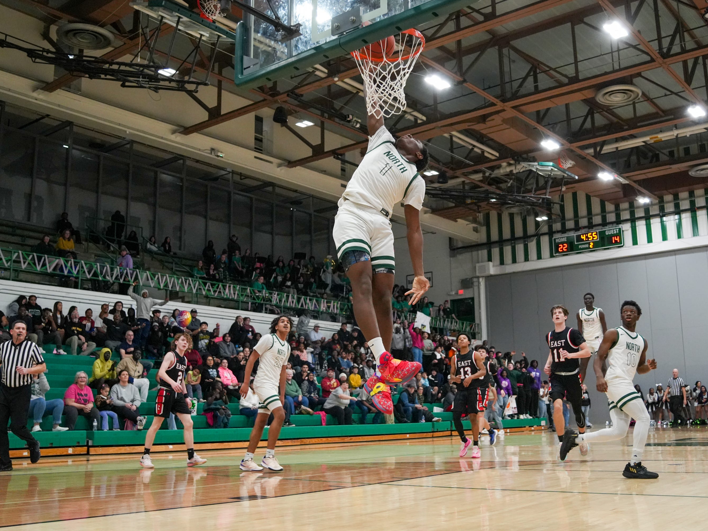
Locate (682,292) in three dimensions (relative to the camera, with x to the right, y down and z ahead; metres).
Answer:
(13.82, 1.13, 27.86)

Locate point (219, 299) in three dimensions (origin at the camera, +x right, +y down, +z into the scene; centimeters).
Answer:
(-453, 115, 2247)

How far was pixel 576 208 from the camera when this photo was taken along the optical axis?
3069 cm

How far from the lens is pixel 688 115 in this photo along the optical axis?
19.5m

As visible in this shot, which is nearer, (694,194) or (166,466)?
(166,466)

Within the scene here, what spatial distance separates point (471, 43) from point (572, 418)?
12.0 metres

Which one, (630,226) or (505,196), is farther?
(630,226)

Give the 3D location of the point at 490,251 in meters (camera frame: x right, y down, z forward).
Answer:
(6.81, -0.68, 33.14)

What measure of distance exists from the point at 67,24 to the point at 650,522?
15884 mm

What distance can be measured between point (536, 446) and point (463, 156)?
53.9ft

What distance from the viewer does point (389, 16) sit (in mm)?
5330

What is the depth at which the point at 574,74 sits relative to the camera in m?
18.6

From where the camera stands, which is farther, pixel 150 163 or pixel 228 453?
pixel 150 163

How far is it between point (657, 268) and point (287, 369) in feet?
67.1

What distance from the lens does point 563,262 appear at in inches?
1213

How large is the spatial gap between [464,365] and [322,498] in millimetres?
6107

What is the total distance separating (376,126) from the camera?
4.99 m

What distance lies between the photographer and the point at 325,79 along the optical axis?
678 inches

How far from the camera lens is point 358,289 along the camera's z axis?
435 centimetres

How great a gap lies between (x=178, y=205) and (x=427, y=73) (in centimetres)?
1205

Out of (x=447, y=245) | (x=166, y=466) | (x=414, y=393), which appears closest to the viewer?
(x=166, y=466)

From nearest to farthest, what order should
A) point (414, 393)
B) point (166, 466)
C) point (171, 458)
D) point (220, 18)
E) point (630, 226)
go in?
point (166, 466), point (171, 458), point (220, 18), point (414, 393), point (630, 226)

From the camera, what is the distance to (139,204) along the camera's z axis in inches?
942
